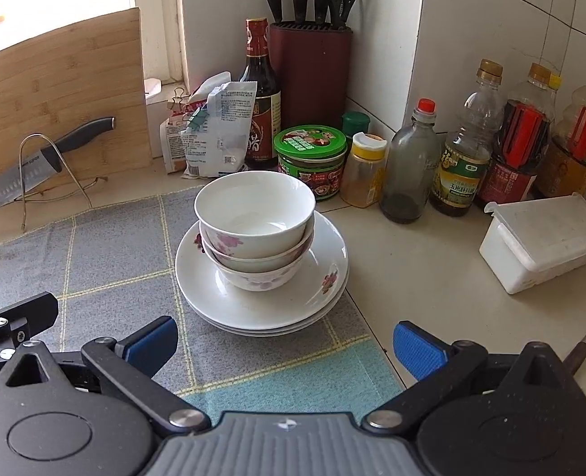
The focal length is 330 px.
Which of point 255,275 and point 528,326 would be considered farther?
point 528,326

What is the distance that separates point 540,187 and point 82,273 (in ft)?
2.548

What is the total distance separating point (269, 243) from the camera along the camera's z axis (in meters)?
0.272

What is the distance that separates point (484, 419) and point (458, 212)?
0.481 meters

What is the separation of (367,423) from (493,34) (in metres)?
0.529

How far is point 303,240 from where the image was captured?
295 mm

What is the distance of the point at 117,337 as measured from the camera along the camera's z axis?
1.025 feet

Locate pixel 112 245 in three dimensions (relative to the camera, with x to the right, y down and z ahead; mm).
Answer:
(-246, 10, 412)

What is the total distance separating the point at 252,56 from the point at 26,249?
44.9 centimetres

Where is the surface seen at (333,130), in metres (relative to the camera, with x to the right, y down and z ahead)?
(0.061, -0.162, 0.488)

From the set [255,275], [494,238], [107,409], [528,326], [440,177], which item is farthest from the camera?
[440,177]

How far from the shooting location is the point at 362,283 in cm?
38.1

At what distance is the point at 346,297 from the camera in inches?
14.24

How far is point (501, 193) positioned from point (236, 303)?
0.424 meters

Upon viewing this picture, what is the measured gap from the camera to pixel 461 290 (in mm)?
376

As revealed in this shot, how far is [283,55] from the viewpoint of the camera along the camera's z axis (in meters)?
0.450

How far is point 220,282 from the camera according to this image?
0.352 metres

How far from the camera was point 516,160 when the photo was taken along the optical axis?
1.337 feet

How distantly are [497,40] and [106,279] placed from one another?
2.086 feet

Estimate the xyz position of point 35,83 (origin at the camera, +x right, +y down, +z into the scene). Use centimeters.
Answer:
(-39.1, -23.9, 35.7)

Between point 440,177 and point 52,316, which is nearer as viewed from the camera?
point 52,316

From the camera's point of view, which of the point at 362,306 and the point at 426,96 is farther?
the point at 426,96

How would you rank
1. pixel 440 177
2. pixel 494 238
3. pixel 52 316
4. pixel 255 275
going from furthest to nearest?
pixel 440 177
pixel 494 238
pixel 255 275
pixel 52 316
